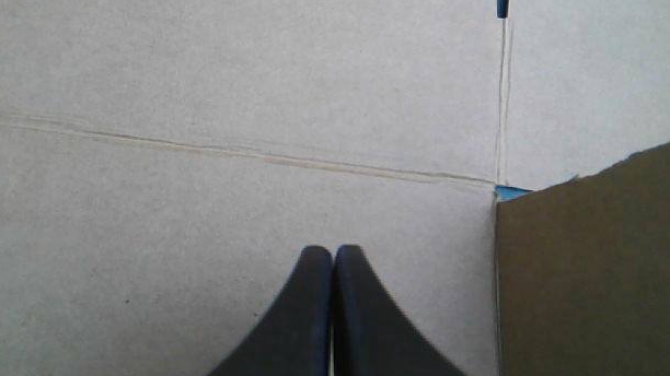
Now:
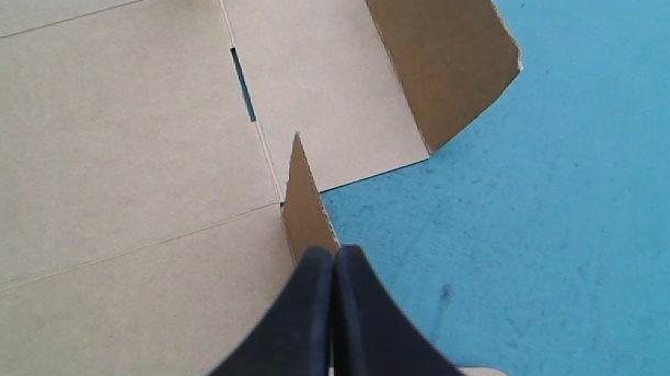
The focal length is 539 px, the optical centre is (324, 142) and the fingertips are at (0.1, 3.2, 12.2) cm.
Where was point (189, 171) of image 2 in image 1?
[360, 54]
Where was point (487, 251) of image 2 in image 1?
out of view
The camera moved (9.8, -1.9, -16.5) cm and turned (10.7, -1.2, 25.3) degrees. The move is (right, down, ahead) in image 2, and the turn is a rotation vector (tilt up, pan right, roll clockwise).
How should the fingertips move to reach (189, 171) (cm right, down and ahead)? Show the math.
Same point in image 1: (360, 54)
Lens distortion: small
Corrected for the turn = (360, 54) rotated by (-10.7, 1.2, -25.3) degrees = (352, 143)
Parallax in x = 352 - 189 = 163 px
Pixels from centre = 352 - 324 = 28 px
Depth = (focal length * move right - pixels from centre * move ahead) / parallax = (539 * 9.8 - 28 * (-16.5)) / 163 = (5282.2 - (-462)) / 163 = 5744.2 / 163 = 35.2 cm
Right of the camera = (x - centre x) * depth / focal length = (189 - 324) * 35.2 / 539 = -8.8 cm
Down from the camera = (y - centre y) * depth / focal length = (171 - 142) * 35.2 / 539 = 1.9 cm
From the fingertips = (right, down, depth) - fingertips = (-8.8, 1.9, 35.2) - (0.1, 3.2, 12.2) = (-8.9, -1.3, 23.0) cm
Between the fingers? no
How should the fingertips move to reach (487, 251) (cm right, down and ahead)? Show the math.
Same point in image 1: out of view, so can't triangulate
Estimated depth: about 33.2 cm
Right of the camera = (x - centre x) * depth / focal length = (487 - 324) * 33.2 / 539 = 10.0 cm
Down from the camera = (y - centre y) * depth / focal length = (251 - 142) * 33.2 / 539 = 6.7 cm
From the fingertips = (right, down, depth) - fingertips = (10.0, 6.7, 33.2) - (0.1, 3.2, 12.2) = (9.9, 3.5, 21.0) cm
Between the fingers? no
